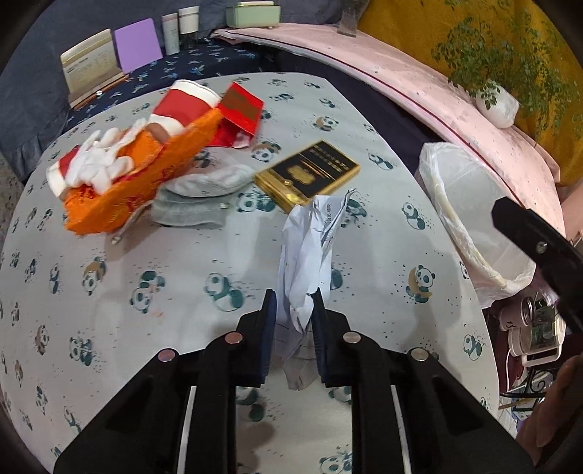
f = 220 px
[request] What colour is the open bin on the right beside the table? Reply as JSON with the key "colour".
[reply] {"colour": "white"}
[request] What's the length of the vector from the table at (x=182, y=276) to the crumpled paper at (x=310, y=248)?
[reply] 10.5 cm.
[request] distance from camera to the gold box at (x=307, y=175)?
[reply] 19.6 cm.
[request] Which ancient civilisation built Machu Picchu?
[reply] The Inca
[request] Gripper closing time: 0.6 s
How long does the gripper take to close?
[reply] 0.6 s
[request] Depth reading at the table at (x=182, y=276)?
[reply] 15.4 cm.
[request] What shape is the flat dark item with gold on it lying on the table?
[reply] Rectangular
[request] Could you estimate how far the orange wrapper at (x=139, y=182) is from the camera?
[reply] 13.1 cm.
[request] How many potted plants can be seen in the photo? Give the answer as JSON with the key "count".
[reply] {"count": 1}
